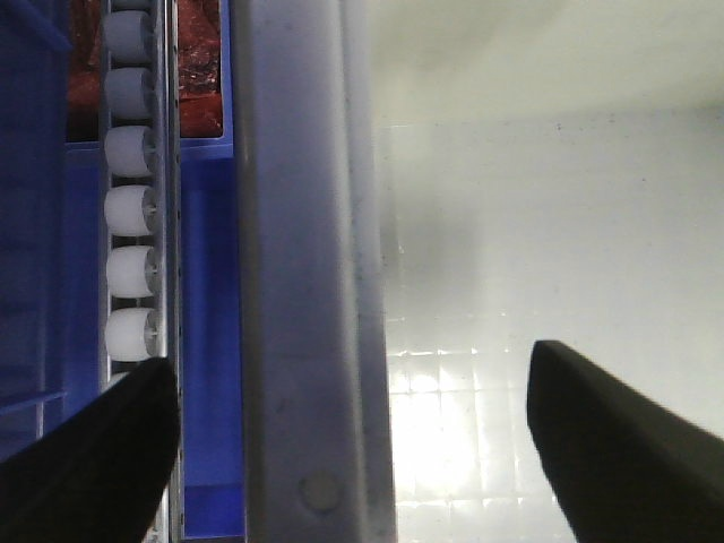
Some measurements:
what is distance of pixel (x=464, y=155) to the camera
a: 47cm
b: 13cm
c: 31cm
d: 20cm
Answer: c
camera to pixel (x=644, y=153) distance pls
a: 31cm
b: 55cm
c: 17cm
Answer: a
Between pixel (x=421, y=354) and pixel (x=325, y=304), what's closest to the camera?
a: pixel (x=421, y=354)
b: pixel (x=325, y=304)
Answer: b
